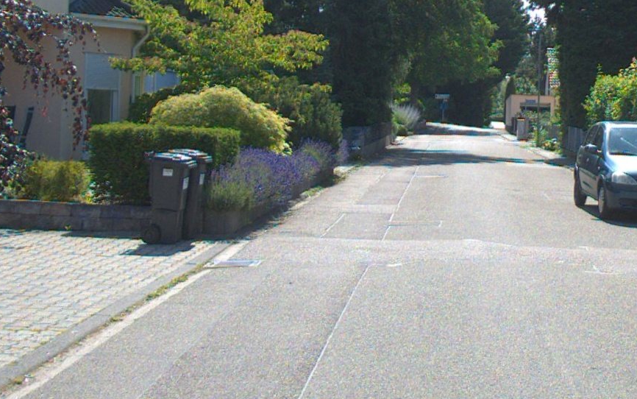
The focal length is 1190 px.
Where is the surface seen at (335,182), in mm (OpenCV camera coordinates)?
(335, -320, 24213)

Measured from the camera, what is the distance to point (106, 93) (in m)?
28.3

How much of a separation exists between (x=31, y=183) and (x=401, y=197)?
7.00 metres

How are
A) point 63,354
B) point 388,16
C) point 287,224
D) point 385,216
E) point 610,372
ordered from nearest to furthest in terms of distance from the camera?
point 610,372, point 63,354, point 287,224, point 385,216, point 388,16

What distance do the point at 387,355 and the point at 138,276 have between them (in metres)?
4.17

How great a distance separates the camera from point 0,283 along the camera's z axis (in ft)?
34.5

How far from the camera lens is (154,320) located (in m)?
8.88

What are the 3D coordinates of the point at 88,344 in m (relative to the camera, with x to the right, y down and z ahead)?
(-1.47, 0.89, 8.10)

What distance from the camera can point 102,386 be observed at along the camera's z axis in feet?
22.4

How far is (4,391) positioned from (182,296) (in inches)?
127

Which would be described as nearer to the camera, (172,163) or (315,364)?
(315,364)

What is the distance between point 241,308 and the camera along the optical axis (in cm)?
926

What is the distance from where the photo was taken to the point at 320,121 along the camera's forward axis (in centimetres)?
2409

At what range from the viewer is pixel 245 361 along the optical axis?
7381mm

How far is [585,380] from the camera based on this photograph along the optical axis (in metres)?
6.75

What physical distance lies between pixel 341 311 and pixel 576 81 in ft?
115

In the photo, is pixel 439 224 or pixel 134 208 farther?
pixel 439 224

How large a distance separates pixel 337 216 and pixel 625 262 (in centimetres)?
561

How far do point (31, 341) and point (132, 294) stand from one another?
6.57ft

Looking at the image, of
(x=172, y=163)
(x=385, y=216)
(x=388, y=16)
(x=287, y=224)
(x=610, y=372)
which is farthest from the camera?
(x=388, y=16)

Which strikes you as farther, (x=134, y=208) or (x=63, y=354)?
(x=134, y=208)

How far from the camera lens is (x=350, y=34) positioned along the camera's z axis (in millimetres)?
39328

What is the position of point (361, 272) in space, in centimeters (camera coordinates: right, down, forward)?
(40, 65, 1129)
